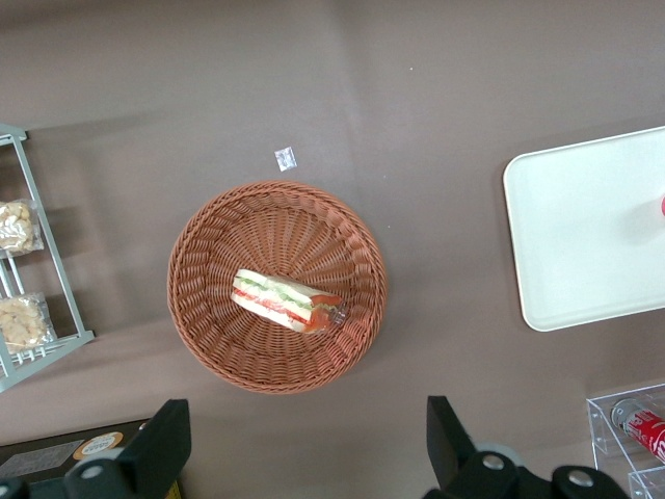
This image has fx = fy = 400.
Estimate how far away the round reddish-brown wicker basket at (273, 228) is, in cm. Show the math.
Real size ≈ 29.1 cm
Edge pixels: (168, 287), (386, 287)
Apparent size = 386 − 168 = 218 px
Distance = focal length × real size / apparent size = 400 × 29.1 / 218 = 53.4 cm
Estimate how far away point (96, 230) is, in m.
0.59
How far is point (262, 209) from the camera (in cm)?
56.8
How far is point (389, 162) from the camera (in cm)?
57.6
